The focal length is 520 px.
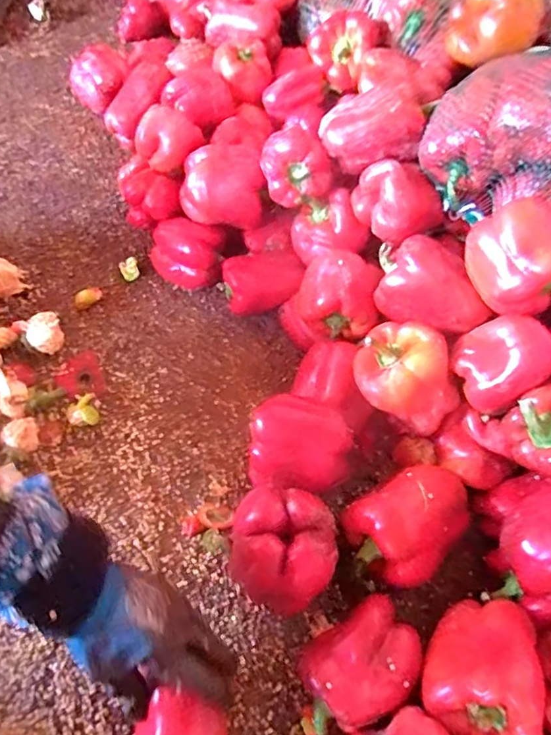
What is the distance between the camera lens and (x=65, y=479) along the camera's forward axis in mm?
573

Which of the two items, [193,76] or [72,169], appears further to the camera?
[72,169]

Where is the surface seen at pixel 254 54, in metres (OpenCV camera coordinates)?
(-0.032, -0.458, 0.784)

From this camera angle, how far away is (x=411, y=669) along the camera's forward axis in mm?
451

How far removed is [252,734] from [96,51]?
3.281 ft

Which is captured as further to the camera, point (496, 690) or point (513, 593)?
point (513, 593)

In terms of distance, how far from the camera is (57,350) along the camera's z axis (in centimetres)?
65.6

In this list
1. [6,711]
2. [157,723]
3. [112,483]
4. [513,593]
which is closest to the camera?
[157,723]

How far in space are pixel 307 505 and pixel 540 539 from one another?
0.664 ft

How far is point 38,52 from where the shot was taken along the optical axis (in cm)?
102.6

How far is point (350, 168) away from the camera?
0.632m

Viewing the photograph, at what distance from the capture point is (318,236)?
2.108ft

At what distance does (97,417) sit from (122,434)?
3.7 centimetres

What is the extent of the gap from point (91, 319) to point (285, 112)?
412 millimetres

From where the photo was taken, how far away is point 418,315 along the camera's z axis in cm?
58.7

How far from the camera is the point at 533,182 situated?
54.6cm

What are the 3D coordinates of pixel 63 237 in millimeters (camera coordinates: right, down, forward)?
(-319, -194, 776)

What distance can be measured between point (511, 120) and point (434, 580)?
469 millimetres

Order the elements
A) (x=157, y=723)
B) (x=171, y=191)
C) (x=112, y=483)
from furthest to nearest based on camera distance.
(x=171, y=191) → (x=112, y=483) → (x=157, y=723)

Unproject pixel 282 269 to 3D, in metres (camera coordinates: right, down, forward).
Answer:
(0.008, -0.122, 0.657)

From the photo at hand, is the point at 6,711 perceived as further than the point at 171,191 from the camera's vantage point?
No

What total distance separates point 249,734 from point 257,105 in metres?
0.793

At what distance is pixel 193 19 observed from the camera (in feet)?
3.347
